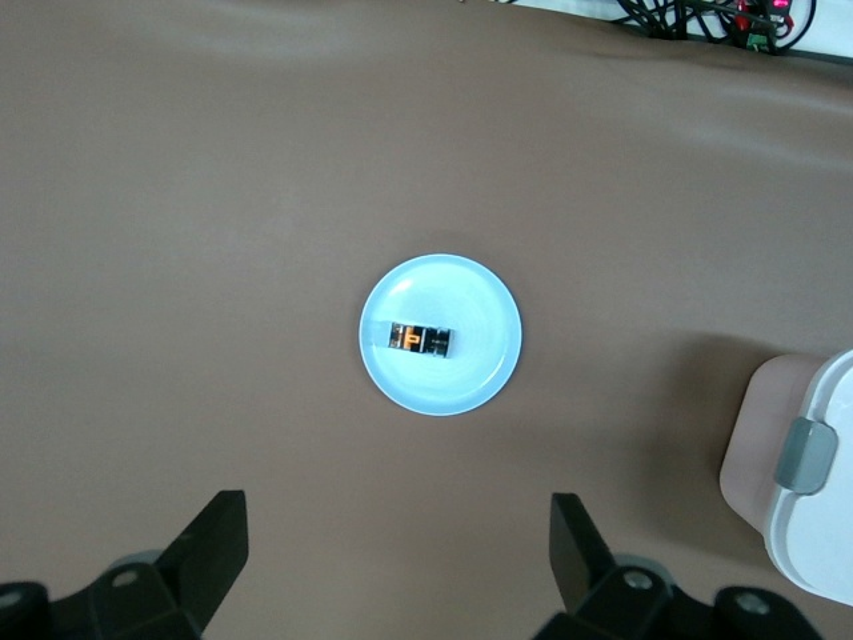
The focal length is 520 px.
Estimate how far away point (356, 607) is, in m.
0.628
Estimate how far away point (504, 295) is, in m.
0.595
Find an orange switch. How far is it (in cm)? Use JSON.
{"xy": [420, 339], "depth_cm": 57.5}
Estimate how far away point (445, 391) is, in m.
0.610
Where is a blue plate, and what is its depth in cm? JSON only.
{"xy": [440, 395], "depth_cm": 61.0}
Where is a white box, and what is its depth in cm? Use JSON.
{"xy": [816, 527], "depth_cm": 45.8}
